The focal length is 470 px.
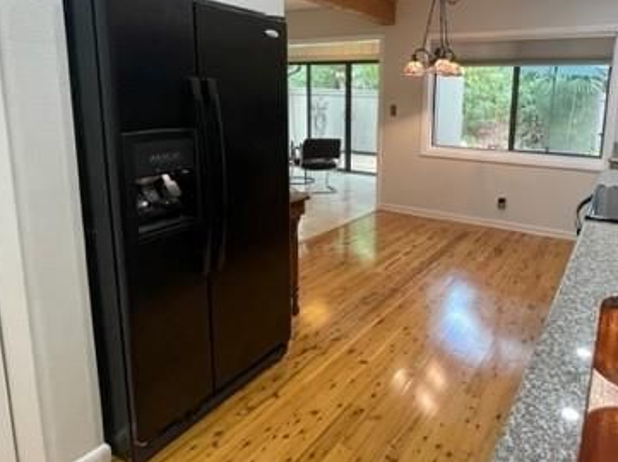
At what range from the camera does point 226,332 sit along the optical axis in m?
2.19

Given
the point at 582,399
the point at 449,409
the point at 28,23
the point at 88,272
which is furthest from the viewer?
the point at 449,409

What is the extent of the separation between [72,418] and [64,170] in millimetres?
885

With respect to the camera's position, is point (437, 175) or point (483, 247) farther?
point (437, 175)

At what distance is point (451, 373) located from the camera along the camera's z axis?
2434 mm

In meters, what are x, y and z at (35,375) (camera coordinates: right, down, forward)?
(-0.86, 0.45, 1.76)

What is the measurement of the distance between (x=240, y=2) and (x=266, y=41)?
0.27m

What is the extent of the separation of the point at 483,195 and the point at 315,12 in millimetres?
3057

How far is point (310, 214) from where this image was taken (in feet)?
18.5

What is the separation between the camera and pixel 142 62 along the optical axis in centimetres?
161

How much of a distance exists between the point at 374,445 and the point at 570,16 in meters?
4.04

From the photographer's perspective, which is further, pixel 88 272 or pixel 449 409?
pixel 449 409

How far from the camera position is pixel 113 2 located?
1498 millimetres

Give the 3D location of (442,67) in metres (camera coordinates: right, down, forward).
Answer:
(1.09, -1.32, 3.50)

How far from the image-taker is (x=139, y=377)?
73.5 inches

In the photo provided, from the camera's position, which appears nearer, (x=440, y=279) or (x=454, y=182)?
(x=440, y=279)

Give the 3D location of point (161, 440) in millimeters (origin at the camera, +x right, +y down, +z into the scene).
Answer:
(-538, 795, 2052)

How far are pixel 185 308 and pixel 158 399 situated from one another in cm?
34

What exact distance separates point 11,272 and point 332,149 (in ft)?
17.2

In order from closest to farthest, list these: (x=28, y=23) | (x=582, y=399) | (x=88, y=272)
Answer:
(x=582, y=399) → (x=28, y=23) → (x=88, y=272)

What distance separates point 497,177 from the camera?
15.6 feet

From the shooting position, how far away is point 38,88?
1.58m

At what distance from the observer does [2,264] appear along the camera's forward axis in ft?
5.28
